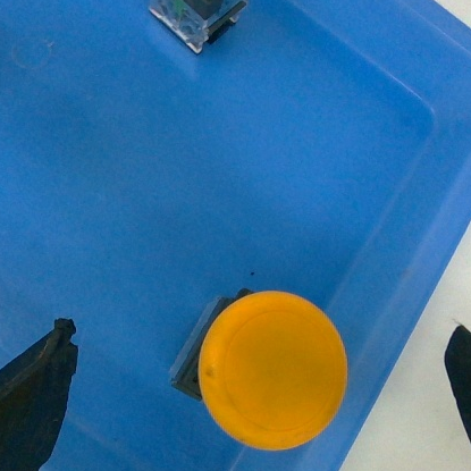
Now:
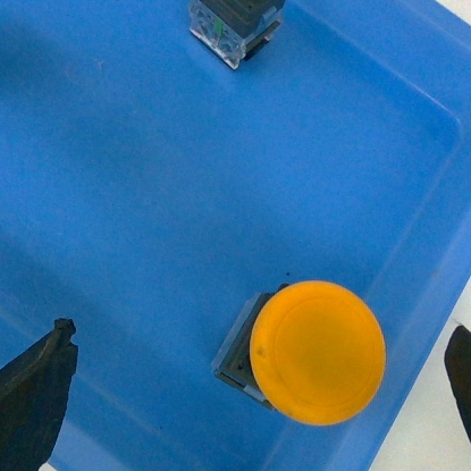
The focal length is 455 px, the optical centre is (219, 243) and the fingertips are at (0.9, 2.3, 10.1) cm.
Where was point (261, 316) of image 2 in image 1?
[212, 331]
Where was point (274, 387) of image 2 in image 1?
[224, 411]
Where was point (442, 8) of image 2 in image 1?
out of view
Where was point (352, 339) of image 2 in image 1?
[310, 358]
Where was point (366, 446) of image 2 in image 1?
[332, 453]
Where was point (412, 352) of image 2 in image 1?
[382, 354]
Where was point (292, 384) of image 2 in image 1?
[243, 407]
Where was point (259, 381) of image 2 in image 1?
[208, 405]
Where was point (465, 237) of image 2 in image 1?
[438, 234]
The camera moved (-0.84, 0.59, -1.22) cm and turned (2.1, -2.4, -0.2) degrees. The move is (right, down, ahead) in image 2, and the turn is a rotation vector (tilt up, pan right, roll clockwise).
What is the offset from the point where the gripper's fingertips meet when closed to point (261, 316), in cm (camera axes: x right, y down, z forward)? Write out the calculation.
Match in image 1: (212, 331)
Lens distortion: small
Corrected for the turn = (212, 331) rotated by (-2.1, 2.4, 0.2) degrees = (231, 348)
Parallax in y = 348 - 316 = 32 px
Pixels from centre = 348 - 243 = 105 px
Depth = (focal length * move down - pixels from centre * move ahead) / parallax = (455 * 0.59 - 105 * (-1.22)) / 32 = (268.45 - (-128.1)) / 32 = 396.55 / 32 = 12.4 cm
Right of the camera = (x - centre x) * depth / focal length = (261 - 219) * 12.4 / 455 = 1.1 cm
Down from the camera = (y - centre y) * depth / focal length = (316 - 243) * 12.4 / 455 = 2.0 cm
From the fingertips = (right, down, depth) - fingertips = (1.1, 2.0, 12.4) - (0.9, 2.3, 10.1) = (0.2, -0.3, 2.3) cm
Between the fingers? no
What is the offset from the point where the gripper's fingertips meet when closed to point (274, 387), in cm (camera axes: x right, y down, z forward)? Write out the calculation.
Match in image 1: (224, 411)
Lens distortion: small
Corrected for the turn = (224, 411) rotated by (-2.1, 2.4, 0.2) degrees = (243, 431)
Parallax in y = 431 - 387 = 44 px
Pixels from centre = 431 - 243 = 188 px
Depth = (focal length * move down - pixels from centre * move ahead) / parallax = (455 * 0.59 - 188 * (-1.22)) / 44 = (268.45 - (-229.36)) / 44 = 497.81 / 44 = 11.3 cm
Right of the camera = (x - centre x) * depth / focal length = (274 - 219) * 11.3 / 455 = 1.4 cm
Down from the camera = (y - centre y) * depth / focal length = (387 - 243) * 11.3 / 455 = 3.6 cm
From the fingertips = (right, down, depth) - fingertips = (1.4, 3.6, 11.3) - (0.9, 2.3, 10.1) = (0.5, 1.3, 1.2) cm
Between the fingers? maybe
